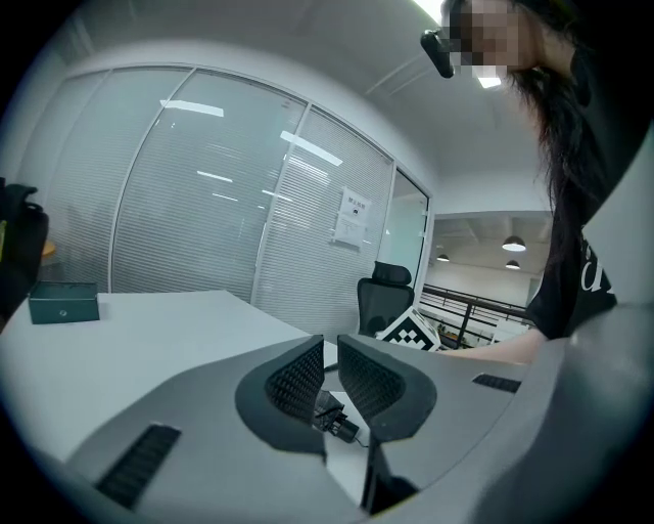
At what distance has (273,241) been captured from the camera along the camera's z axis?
1.021 m

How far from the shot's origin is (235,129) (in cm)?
76.2

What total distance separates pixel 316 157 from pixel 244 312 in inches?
46.38

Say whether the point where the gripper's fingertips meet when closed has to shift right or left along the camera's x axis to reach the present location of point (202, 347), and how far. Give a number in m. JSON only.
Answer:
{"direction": "left", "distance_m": 0.366}

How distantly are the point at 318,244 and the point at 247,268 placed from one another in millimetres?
543

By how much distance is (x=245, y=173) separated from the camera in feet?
2.829

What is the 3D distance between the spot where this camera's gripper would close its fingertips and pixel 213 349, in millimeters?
458

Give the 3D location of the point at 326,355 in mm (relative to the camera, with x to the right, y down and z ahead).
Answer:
(-8, 331, 490)

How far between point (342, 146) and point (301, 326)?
1.584m

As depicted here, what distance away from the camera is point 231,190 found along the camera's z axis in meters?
0.838

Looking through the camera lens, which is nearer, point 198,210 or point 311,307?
point 198,210

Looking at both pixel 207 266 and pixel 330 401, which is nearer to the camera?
pixel 330 401

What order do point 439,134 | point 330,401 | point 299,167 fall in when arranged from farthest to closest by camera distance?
point 439,134, point 299,167, point 330,401

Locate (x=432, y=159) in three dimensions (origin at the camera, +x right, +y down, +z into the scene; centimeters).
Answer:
(165.0, -161.7, 191.3)

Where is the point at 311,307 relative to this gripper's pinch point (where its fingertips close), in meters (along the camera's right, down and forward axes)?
(-0.151, 0.327, 1.113)

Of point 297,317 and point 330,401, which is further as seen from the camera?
point 297,317

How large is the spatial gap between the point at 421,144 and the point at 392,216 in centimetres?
138.7

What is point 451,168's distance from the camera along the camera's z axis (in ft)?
5.967

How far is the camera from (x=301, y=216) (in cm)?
109.3

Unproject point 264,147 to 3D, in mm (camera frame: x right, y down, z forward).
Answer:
(-449, -787, 887)

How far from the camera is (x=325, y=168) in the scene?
1127mm

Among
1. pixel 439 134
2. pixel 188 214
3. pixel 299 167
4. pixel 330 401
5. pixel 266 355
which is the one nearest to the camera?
pixel 266 355

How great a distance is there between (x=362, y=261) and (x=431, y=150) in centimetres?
227.1

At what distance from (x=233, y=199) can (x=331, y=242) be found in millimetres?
776

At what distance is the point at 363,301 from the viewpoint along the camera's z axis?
1024 millimetres

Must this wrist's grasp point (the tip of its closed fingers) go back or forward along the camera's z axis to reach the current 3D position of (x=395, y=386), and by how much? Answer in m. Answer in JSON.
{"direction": "back", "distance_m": 0.052}

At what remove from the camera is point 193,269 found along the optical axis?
78.4 cm
